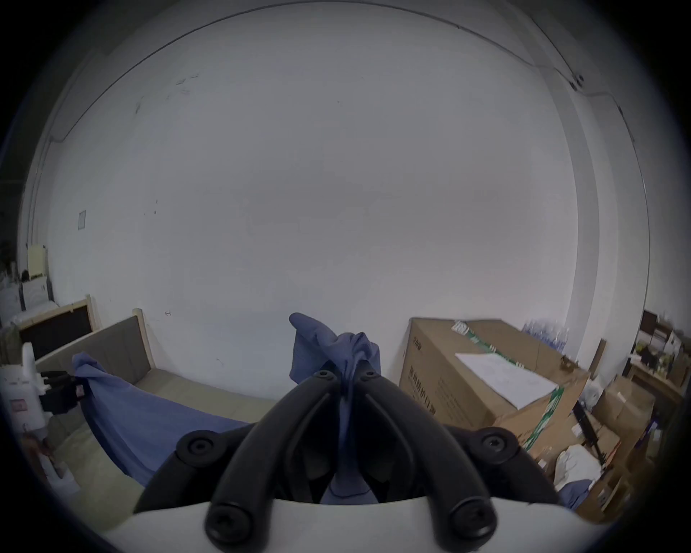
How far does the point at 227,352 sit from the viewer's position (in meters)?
0.87

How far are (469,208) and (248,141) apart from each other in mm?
1057

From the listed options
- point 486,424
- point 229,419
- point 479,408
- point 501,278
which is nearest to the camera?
point 486,424

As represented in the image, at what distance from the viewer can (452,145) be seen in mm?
750

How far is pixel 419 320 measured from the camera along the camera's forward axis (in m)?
0.85

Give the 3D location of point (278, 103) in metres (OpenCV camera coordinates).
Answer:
(-0.313, -0.813, 0.703)

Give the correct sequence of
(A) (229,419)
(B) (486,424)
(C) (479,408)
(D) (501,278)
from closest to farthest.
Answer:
(B) (486,424), (C) (479,408), (A) (229,419), (D) (501,278)

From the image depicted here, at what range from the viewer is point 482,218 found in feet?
2.64

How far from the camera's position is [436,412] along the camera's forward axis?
516 millimetres

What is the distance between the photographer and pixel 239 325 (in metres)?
0.85

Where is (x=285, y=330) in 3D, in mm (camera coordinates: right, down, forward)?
(-265, 236, 860)

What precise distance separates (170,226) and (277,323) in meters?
0.76

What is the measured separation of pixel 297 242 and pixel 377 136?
57.4 centimetres

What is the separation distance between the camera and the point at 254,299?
33.00 inches

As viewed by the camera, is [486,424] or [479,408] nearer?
[486,424]

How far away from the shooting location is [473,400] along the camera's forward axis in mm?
367

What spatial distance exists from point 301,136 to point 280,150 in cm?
10.6

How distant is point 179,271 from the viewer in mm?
811

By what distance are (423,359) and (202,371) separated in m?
1.14

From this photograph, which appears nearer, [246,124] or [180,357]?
[246,124]

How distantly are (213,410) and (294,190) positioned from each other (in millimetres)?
1084

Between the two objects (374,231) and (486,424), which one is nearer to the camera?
(486,424)

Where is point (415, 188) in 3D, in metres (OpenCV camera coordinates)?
(0.299, -0.375, 0.785)
